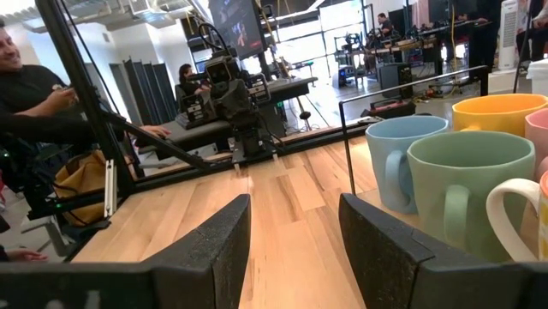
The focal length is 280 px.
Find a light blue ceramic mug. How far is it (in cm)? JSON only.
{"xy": [390, 166], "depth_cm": 27.8}
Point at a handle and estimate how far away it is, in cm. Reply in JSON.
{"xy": [457, 193], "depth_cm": 20.4}
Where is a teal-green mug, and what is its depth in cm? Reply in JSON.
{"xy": [465, 170], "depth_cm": 20.4}
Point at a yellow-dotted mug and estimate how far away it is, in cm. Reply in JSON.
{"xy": [503, 115], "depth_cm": 28.8}
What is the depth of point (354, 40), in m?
4.344
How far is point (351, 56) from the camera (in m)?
4.352
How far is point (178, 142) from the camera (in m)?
1.018
